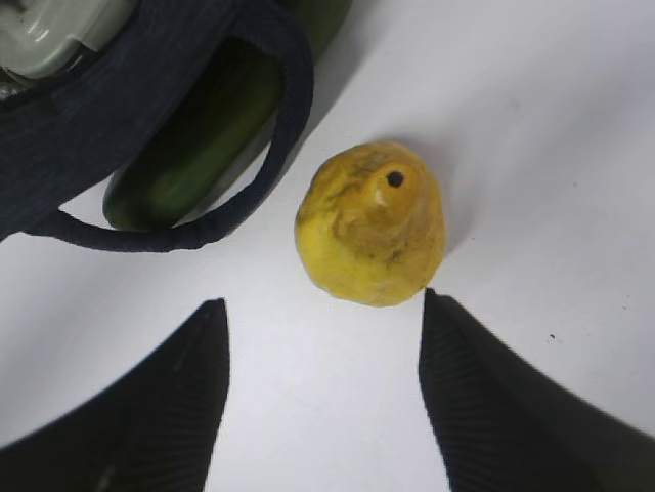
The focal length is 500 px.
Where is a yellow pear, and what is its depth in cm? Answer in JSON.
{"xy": [369, 219], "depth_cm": 19.9}
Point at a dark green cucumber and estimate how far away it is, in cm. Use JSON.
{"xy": [230, 103], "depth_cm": 24.0}
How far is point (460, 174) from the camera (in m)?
0.259
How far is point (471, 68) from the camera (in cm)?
25.9
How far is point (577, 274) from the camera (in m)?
0.249
